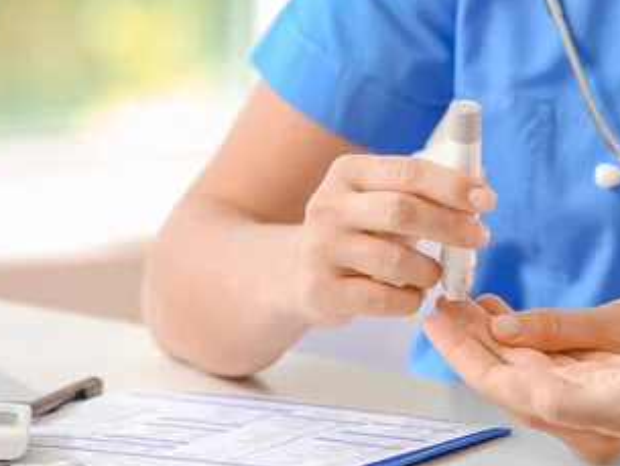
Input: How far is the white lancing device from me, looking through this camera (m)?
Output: 1.47
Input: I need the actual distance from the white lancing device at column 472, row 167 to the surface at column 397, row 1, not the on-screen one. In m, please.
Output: 0.30
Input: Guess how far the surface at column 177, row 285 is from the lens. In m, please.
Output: 1.68
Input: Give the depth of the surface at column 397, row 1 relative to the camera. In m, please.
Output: 1.74
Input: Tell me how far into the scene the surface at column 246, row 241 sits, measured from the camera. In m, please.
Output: 1.66
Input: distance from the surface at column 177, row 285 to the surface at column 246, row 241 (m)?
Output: 0.05
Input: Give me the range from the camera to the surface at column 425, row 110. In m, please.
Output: 1.77
